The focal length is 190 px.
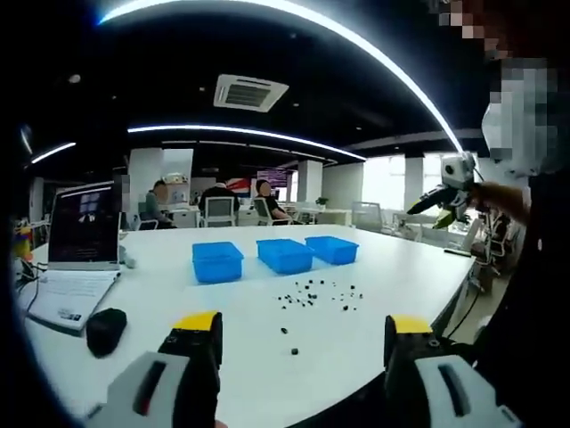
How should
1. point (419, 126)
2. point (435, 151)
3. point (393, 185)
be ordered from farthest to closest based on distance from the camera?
1. point (393, 185)
2. point (435, 151)
3. point (419, 126)

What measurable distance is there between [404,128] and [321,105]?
179.9cm

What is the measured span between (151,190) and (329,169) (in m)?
4.784

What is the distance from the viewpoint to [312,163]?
5.106m

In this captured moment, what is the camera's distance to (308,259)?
19.95 inches

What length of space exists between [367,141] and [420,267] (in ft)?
14.309

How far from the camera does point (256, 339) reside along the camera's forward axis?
22.0 cm

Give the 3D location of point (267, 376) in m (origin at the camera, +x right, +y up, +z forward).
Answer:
(-0.033, -0.159, 0.157)

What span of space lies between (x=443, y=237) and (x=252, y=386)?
2.390 metres

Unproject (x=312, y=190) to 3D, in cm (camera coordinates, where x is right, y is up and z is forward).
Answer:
(39.2, 111.3, 518.6)

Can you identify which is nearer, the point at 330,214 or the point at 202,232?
the point at 202,232

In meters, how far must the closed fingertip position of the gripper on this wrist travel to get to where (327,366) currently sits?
0.126

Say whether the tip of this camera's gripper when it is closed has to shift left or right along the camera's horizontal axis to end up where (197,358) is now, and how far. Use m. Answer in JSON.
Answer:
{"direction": "left", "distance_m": 0.041}

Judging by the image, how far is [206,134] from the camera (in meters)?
3.708

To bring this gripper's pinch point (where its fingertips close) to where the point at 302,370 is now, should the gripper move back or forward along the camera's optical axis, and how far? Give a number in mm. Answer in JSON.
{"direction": "forward", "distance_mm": 45}

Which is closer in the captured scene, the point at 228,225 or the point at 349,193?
the point at 228,225

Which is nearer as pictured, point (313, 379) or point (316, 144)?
point (313, 379)

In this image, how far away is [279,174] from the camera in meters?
3.559

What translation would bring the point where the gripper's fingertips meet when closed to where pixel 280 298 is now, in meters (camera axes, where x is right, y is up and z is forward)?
(-0.032, -0.078, 0.216)

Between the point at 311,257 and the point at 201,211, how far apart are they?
275.1 cm

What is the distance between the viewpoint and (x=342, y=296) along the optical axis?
356mm

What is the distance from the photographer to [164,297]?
277mm

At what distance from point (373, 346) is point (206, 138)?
520.7cm

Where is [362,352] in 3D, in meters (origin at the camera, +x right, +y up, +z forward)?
(0.083, -0.158, 0.196)

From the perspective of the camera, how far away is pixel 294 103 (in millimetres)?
2549

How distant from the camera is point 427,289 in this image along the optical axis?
1.196 ft

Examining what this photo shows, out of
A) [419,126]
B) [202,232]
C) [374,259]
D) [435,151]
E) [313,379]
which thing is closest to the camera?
[313,379]
